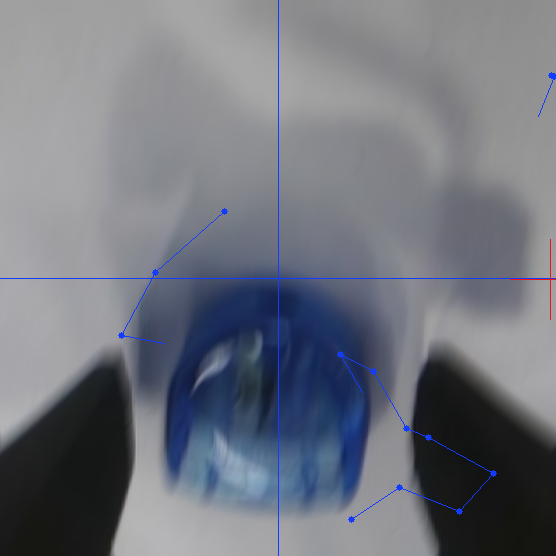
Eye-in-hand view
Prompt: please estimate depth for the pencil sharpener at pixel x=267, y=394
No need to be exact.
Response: about 4 inches

